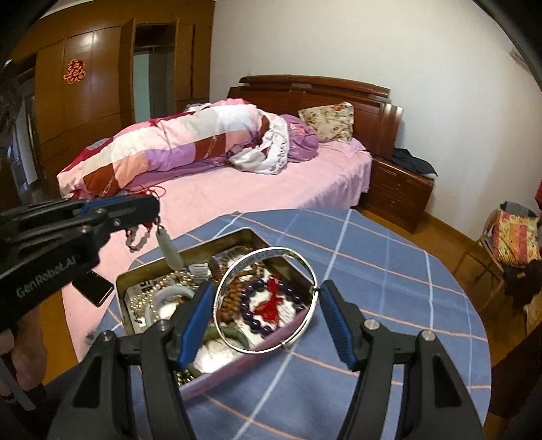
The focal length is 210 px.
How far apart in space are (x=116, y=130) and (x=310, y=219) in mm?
2742

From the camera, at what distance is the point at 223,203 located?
703mm

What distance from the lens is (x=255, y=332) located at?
212 mm

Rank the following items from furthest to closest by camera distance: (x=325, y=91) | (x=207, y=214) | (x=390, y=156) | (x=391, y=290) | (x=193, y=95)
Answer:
(x=193, y=95) → (x=325, y=91) → (x=390, y=156) → (x=207, y=214) → (x=391, y=290)

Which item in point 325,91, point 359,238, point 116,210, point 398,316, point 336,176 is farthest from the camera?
point 325,91

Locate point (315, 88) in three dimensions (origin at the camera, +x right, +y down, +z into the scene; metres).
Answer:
(0.481, -1.353, 1.583)

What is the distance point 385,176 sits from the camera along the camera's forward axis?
4.467ft

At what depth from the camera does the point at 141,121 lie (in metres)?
2.625

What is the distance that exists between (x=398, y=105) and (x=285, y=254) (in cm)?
196.7

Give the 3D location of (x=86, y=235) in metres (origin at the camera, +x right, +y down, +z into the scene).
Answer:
(-0.075, 0.001, 0.064)

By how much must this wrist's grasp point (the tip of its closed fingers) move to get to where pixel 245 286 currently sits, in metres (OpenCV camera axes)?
(-0.024, 0.032, 0.122)

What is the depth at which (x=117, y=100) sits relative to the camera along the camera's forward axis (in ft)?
5.492

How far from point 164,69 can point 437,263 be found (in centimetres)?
337.4

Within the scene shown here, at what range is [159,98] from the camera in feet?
7.700

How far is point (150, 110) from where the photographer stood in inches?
103.84

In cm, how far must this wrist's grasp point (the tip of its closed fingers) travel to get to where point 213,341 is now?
12.1

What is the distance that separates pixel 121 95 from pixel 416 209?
324.5 cm

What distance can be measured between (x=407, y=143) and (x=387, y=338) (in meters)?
1.990

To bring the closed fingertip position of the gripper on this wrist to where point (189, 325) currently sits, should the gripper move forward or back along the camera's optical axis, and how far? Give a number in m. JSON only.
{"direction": "back", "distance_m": 0.051}

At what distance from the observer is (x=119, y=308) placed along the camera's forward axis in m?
0.161

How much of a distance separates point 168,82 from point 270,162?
244.6 centimetres

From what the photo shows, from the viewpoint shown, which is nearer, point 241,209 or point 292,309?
point 292,309

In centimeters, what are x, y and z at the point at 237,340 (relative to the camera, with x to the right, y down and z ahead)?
(-2.9, 11.8, 20.2)

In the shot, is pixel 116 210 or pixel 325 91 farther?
pixel 325 91

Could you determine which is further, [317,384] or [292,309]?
[292,309]

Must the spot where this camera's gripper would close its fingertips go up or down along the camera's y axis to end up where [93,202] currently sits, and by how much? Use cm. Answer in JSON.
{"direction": "up", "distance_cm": 5.6}

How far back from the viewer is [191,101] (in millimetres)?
2442
